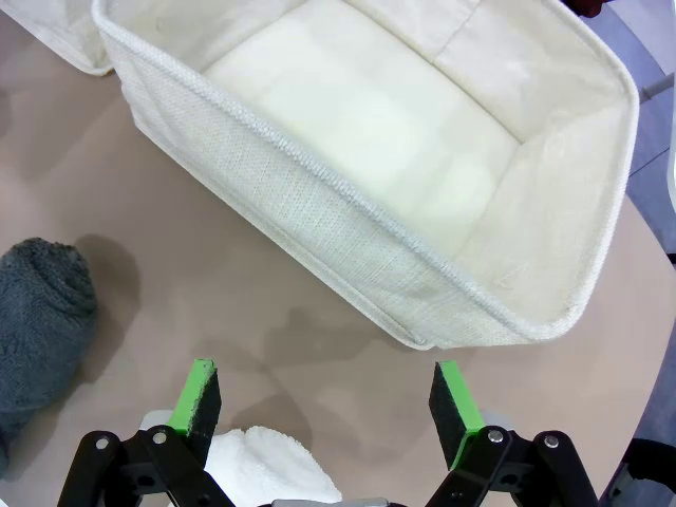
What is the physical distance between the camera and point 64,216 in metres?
0.22

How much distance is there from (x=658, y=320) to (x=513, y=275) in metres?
0.30

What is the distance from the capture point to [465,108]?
0.28 metres

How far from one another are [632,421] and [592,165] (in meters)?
0.30

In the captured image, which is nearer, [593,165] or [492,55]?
[593,165]

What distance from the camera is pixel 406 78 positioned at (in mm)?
277

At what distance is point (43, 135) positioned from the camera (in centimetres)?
21.9

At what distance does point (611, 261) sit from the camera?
305 mm

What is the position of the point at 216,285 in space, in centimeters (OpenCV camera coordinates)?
(-7.8, 1.6, 23.5)

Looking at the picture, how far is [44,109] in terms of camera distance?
0.22m

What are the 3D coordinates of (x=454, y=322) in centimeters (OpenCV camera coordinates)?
(5.2, 2.8, 16.7)

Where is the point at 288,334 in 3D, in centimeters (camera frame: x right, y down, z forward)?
(-3.2, 4.7, 24.1)

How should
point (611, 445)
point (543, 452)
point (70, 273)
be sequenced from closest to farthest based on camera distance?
point (543, 452) → point (70, 273) → point (611, 445)

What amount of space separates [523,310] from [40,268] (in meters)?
0.24

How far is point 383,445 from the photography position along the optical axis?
244 mm

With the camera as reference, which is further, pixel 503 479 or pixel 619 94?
pixel 619 94

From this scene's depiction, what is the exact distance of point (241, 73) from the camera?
250 millimetres

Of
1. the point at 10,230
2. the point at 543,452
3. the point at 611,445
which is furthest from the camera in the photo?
the point at 611,445

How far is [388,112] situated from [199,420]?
24.3 cm

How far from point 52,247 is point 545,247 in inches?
10.36

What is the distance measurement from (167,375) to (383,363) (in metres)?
0.14

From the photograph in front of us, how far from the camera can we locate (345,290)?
0.786 ft

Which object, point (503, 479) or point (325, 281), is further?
point (325, 281)
